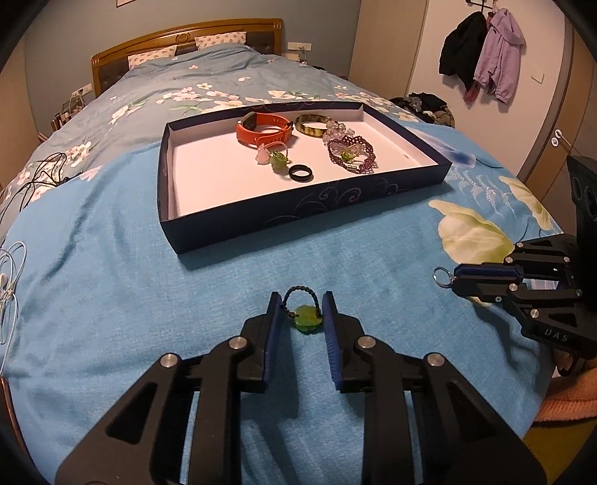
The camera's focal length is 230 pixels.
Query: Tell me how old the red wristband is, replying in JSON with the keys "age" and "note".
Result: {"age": null, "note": "The photo doesn't show how old the red wristband is, so I can't tell."}
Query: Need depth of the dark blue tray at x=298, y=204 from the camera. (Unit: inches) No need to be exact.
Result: 6
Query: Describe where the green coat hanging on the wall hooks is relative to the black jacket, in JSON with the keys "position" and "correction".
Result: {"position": "right of the black jacket", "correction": "The garment hanging beside the black jacket is light purple, not green."}
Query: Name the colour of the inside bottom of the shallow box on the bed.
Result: The inside bottom of the box is white.
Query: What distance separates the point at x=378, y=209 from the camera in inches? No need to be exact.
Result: 8
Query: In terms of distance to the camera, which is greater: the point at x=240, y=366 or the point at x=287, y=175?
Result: point at x=287, y=175
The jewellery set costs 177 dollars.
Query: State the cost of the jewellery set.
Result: 177 dollars
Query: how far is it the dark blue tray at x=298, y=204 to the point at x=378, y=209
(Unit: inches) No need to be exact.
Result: 3
